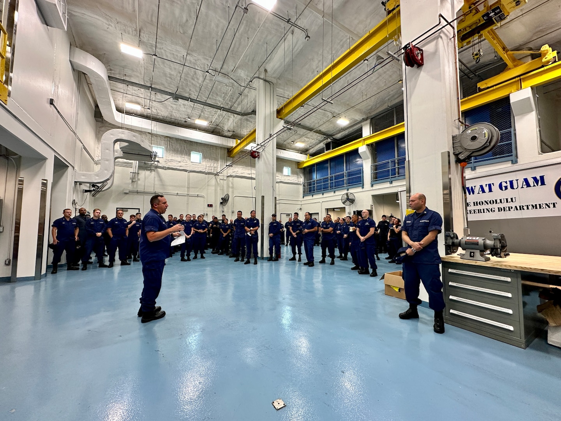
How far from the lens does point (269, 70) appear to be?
7.80m

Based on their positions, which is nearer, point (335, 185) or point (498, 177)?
point (498, 177)

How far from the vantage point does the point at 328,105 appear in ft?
32.7

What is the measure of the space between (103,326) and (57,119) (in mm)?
5567

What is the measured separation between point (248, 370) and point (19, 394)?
157 centimetres

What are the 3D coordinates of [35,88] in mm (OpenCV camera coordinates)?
(-4637, -2302, 4281)

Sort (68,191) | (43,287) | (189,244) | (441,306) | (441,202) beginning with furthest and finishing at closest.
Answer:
1. (189,244)
2. (68,191)
3. (43,287)
4. (441,202)
5. (441,306)

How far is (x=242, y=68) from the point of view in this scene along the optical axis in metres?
7.71

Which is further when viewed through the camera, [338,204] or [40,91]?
[338,204]

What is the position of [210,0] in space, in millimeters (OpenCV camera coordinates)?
(-1649, -4919, 5309)

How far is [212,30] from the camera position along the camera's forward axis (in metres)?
6.17

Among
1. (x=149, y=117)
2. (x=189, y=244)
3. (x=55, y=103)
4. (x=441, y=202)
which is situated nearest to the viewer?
(x=441, y=202)

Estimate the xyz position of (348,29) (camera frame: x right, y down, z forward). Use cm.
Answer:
(183, -488, 611)

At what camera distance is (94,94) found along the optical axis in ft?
29.3

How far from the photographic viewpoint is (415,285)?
2.80 meters

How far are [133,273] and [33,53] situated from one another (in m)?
4.75

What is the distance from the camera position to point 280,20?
5.85m

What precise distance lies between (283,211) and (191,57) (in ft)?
33.5

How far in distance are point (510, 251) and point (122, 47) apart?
37.9ft

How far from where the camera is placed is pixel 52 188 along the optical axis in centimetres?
632

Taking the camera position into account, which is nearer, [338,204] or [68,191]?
[68,191]

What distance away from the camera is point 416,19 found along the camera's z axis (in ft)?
11.7

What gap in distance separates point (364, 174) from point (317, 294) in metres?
9.26
